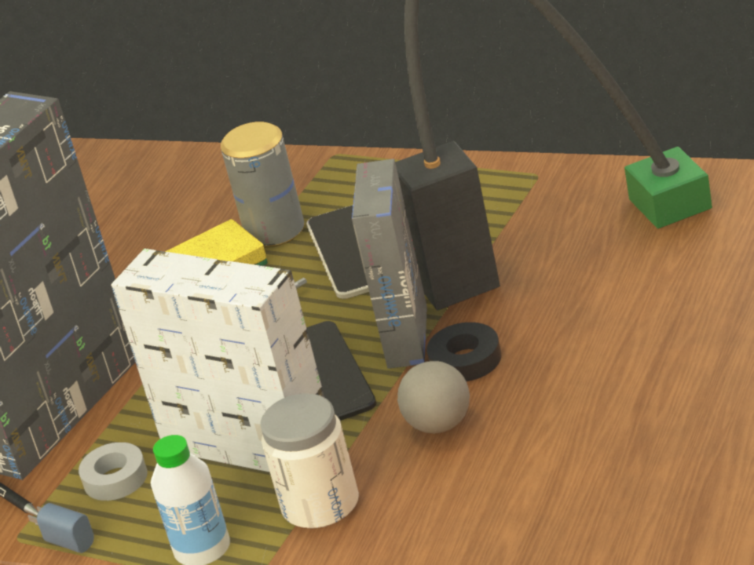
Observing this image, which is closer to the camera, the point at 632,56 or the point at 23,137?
the point at 23,137

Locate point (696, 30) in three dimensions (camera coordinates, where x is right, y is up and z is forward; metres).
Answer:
(0.593, 0.467, 4.077)

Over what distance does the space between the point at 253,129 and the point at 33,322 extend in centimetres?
36.8

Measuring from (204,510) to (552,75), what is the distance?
224.8 centimetres

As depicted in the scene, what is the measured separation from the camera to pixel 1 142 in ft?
6.585

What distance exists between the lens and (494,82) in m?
4.065

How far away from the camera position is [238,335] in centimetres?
194.5

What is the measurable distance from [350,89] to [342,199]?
1.764 meters

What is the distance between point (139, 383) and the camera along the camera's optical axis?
219.6 centimetres

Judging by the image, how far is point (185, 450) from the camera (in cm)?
190.3

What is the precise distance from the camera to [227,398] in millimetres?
2004

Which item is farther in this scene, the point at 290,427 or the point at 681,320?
the point at 681,320

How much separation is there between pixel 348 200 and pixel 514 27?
1.890 m

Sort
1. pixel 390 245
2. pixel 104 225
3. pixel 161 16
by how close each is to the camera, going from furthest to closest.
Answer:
pixel 161 16 > pixel 104 225 > pixel 390 245

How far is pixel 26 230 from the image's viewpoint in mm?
2047

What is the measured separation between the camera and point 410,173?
2.137 m

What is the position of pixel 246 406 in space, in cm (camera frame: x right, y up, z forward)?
(-11.9, -11.3, 199.9)
